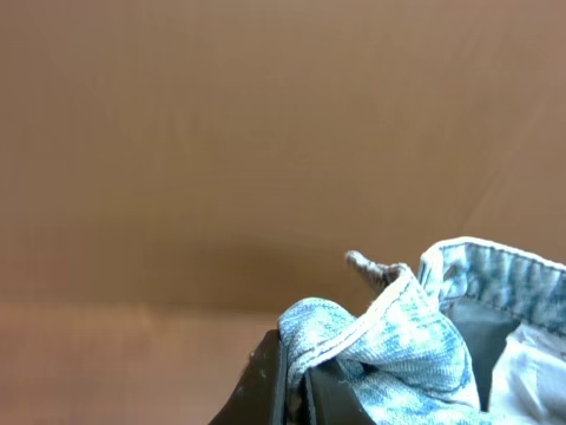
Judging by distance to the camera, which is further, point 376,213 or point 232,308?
point 232,308

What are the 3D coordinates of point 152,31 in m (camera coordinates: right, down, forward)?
(-0.124, -0.173, 0.368)

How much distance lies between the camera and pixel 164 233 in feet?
1.73

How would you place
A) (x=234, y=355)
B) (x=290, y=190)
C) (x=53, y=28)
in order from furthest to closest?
(x=234, y=355), (x=290, y=190), (x=53, y=28)

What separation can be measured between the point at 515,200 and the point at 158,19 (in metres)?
0.51

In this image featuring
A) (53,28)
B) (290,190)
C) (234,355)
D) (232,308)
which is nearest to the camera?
(53,28)

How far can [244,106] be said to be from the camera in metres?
0.42

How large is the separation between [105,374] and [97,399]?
0.03m

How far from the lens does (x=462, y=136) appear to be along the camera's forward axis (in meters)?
0.47

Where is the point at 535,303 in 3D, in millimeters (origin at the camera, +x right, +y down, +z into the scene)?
(129, 47, 190)

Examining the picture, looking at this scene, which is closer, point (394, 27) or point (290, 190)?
point (394, 27)

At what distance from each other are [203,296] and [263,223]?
180 mm

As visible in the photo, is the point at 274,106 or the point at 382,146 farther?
the point at 382,146

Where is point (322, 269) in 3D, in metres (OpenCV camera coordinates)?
(0.062, 0.089, 0.597)

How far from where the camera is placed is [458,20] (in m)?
0.38

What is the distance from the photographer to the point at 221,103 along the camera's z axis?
0.42 meters

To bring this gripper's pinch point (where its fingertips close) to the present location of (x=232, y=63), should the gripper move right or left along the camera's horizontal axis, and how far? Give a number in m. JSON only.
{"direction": "left", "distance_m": 0.053}

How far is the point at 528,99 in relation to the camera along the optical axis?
1.447ft

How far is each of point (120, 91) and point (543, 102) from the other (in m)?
0.48

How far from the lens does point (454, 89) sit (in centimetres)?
42.7

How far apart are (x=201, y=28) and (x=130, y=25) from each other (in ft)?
0.21

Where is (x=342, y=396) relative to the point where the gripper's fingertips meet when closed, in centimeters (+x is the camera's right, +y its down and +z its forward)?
(0.8, -0.4, -3.3)

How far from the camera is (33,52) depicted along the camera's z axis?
372mm

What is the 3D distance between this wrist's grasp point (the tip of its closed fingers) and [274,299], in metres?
0.55

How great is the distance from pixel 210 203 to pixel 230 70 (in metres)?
0.18

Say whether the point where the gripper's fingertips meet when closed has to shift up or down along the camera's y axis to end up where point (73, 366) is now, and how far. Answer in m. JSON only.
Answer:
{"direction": "down", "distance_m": 0.167}

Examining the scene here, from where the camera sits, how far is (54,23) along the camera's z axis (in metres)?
0.36
